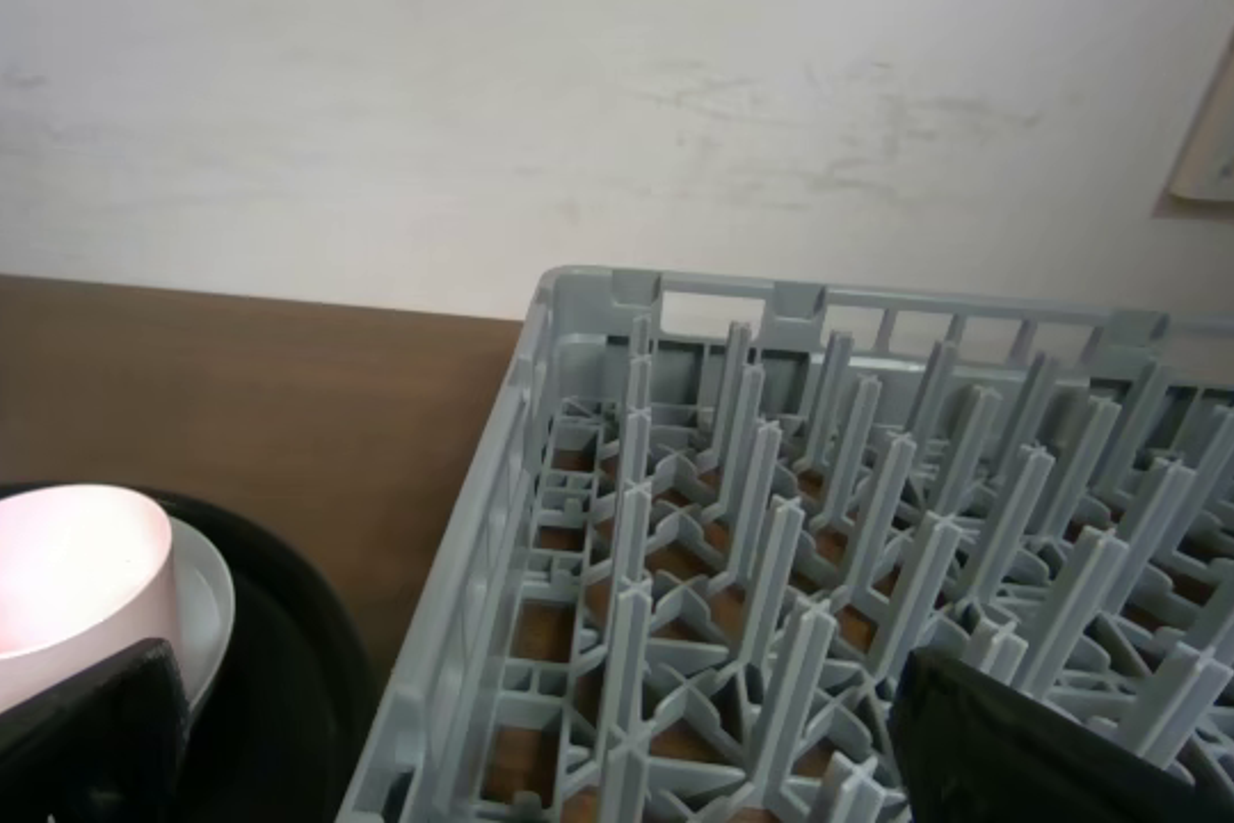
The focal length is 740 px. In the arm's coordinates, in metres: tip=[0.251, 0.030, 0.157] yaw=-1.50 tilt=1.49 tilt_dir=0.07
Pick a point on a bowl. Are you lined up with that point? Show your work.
Bowl: pixel (30, 590)
Where the gripper would land if lowered vertically: below the image
Offset right in the image ≈ -0.175 m
Offset up in the image ≈ 0.127 m
Image right, in the arm's axes = (cos(yaw), sin(yaw)) = (cos(-1.50), sin(-1.50)) = (0.071, -0.997)
Image up, in the arm's axes = (-sin(yaw), cos(yaw)) = (0.997, 0.071)
Move = offset right × image right + offset up × image up = -0.175 × (0.071, -0.997) + 0.127 × (0.997, 0.071) = (0.114, 0.183) m
Goal = tip + move = (0.251, 0.030) + (0.114, 0.183) = (0.365, 0.213) m
Distance to move = √(0.114² + 0.183²) = 0.216 m
Lined up (within 0.02 m)? 0.216 ≥ 0.02, so no
